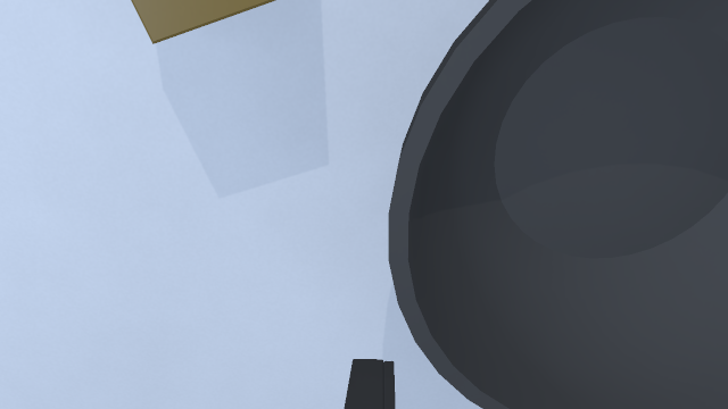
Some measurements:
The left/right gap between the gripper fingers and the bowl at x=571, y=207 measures 4 mm to the left.
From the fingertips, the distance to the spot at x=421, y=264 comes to 44 mm.
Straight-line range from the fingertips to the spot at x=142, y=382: 115 mm.
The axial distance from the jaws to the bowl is 34 mm.
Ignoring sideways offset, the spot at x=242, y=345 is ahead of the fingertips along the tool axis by 35 mm.
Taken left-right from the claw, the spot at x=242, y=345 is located 78 mm to the left.
